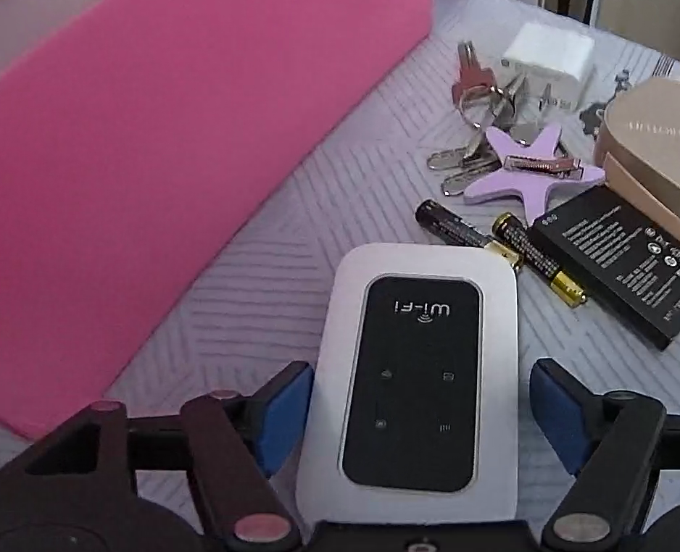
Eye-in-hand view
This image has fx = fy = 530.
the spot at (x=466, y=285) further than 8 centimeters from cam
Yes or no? Yes.
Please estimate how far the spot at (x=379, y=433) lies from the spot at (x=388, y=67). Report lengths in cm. 19.8 centimeters.
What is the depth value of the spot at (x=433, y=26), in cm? 28.7 centimeters.
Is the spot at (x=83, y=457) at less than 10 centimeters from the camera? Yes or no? Yes.
